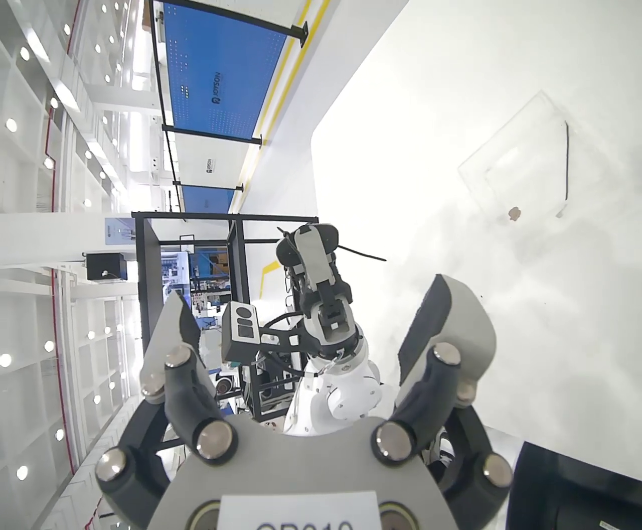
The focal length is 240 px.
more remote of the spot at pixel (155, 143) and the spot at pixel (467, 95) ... the spot at pixel (155, 143)
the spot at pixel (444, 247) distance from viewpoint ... 1.1 feet
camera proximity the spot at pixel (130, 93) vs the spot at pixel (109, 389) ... the spot at pixel (130, 93)
